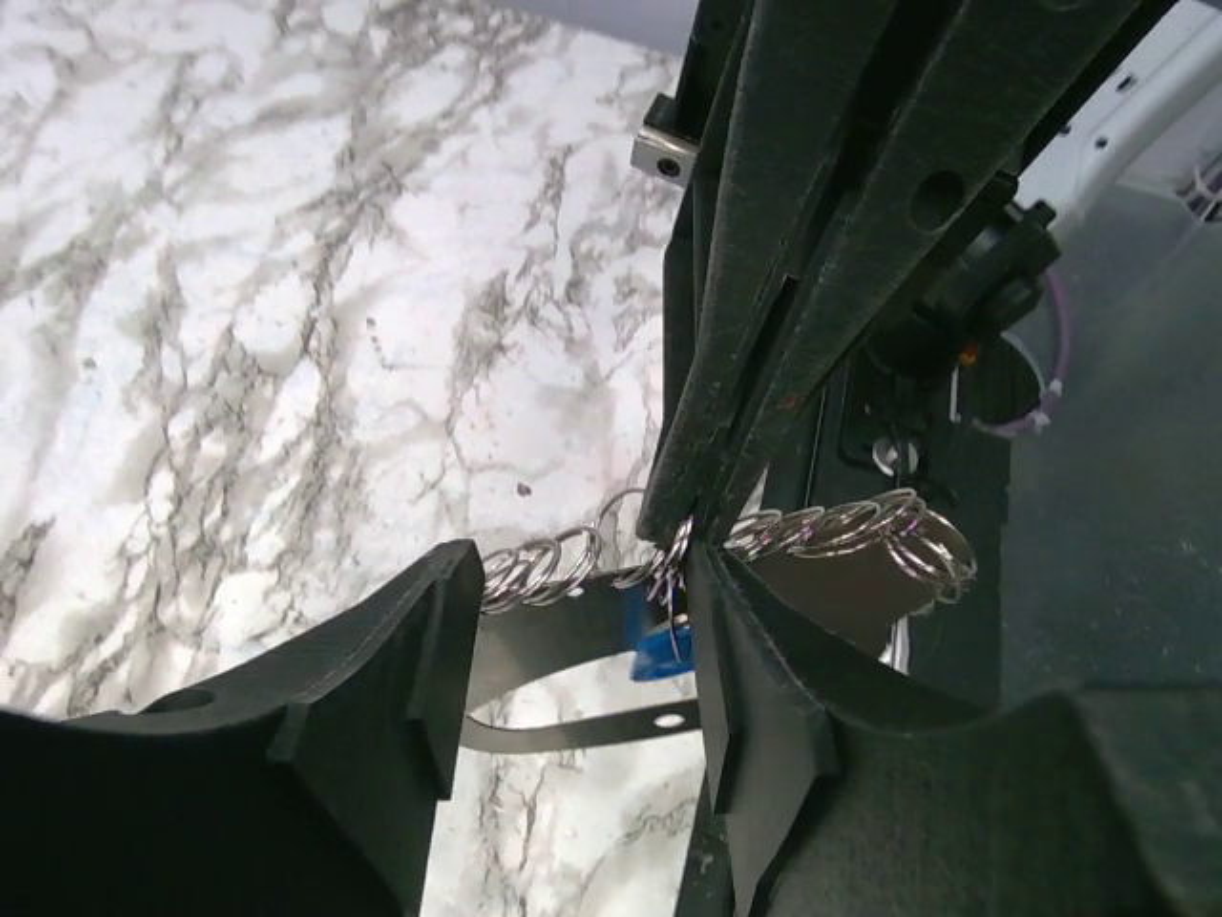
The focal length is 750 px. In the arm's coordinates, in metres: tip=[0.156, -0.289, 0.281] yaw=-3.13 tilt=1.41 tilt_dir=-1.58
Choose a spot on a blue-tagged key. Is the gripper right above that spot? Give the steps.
Blue-tagged key: pixel (655, 663)
Spot straight below the gripper: (578, 591)
Error right in the image: about 0.019 m
Error up in the image: about -0.011 m
Image right, in the arm's axes = (cos(yaw), sin(yaw)) = (cos(-3.13), sin(-3.13)) = (-1.000, -0.012)
Image up, in the arm's axes = (-sin(yaw), cos(yaw)) = (0.012, -1.000)
Move = error right * image right + error up * image up = 0.019 * (-1.000, -0.012) + (-0.011) * (0.012, -1.000) = (-0.019, 0.011) m
Goal = tip + move = (0.156, -0.289) + (-0.019, 0.011) = (0.137, -0.278) m
Length of the move = sqrt((-0.019)^2 + 0.011^2) = 0.022 m
Lined up (within 0.02 m)? 0.022 >= 0.02, so no
